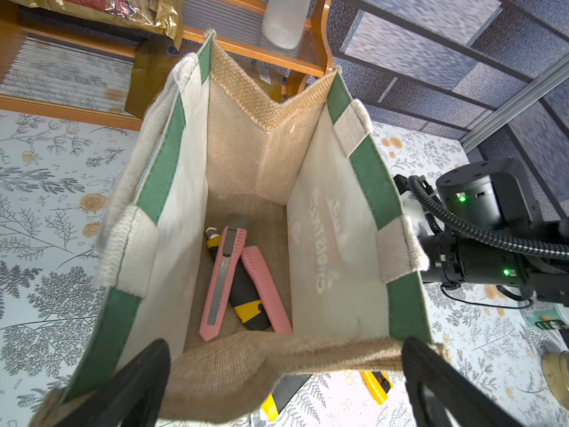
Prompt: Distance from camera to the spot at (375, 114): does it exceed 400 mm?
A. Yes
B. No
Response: A

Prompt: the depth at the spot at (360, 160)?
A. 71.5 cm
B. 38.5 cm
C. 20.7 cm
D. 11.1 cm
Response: C

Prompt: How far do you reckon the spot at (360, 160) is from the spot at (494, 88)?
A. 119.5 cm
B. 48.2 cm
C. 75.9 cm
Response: C

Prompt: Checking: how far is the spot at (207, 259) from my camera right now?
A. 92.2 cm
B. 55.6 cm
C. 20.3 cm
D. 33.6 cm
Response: D

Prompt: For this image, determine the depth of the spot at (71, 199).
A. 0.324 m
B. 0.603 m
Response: A

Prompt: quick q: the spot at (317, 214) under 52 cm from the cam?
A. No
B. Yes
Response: B

